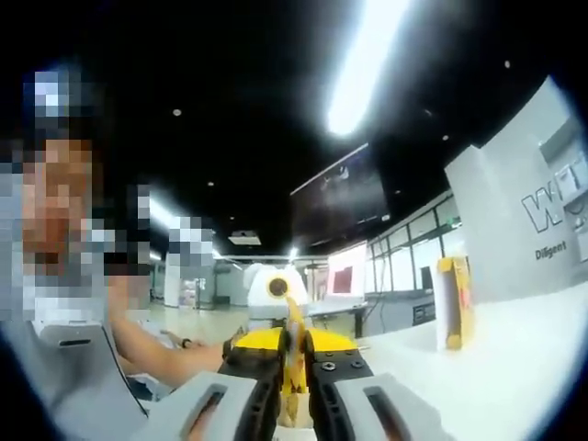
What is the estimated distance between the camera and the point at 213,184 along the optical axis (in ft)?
9.839

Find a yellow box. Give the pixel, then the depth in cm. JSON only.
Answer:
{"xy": [457, 301], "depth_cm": 34.0}

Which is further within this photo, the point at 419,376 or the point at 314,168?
the point at 314,168

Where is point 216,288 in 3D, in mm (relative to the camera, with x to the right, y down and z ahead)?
(-2236, 1383, 5006)

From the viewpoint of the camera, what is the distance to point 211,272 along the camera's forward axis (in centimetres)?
512.9

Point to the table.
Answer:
(514, 367)

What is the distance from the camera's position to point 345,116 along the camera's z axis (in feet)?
5.337

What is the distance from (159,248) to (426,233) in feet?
23.698

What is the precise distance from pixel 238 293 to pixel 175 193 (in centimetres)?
314.9

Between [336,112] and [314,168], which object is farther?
[314,168]

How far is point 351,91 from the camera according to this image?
52.79 inches

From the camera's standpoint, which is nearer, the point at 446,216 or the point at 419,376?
the point at 419,376

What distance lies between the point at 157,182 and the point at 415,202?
5.019m

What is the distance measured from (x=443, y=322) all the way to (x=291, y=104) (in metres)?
2.202

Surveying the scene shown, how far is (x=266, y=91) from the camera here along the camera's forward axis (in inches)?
61.33

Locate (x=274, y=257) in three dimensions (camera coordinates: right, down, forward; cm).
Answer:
(-62.0, 53.7, 544.8)

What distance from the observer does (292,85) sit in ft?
4.938

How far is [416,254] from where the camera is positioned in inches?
155.41

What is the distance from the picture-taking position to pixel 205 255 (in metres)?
5.246
